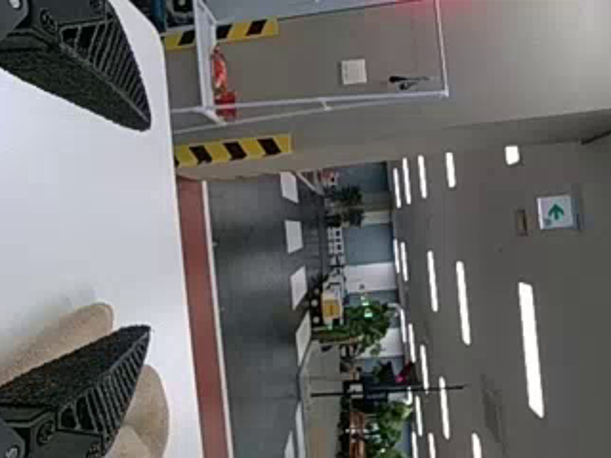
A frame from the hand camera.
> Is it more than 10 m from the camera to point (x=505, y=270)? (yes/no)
No
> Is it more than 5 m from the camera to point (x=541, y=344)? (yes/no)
No
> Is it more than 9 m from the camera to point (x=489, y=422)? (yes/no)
No
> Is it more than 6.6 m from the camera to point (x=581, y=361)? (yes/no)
No
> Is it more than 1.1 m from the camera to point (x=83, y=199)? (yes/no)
No
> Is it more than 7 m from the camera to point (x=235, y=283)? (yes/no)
No
